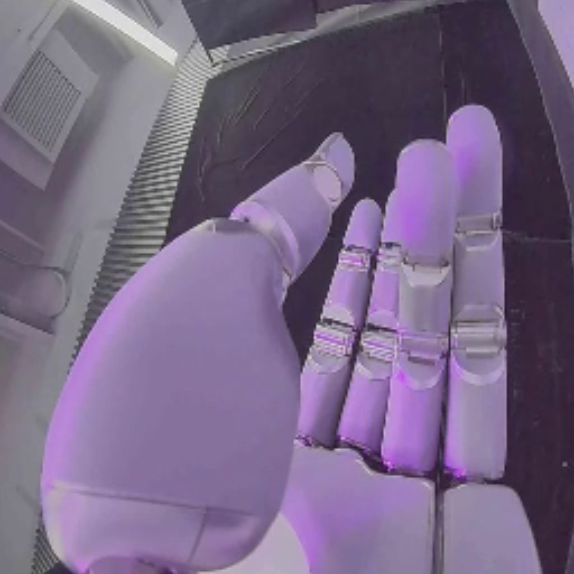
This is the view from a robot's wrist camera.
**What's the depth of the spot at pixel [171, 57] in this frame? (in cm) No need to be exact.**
158 centimeters

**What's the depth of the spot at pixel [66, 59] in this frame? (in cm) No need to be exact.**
136 centimeters

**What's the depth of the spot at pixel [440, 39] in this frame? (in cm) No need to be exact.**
81 centimeters

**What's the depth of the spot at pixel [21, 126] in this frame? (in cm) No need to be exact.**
121 centimeters

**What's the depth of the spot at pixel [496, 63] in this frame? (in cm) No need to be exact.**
71 centimeters

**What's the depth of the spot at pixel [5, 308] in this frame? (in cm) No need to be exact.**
120 centimeters

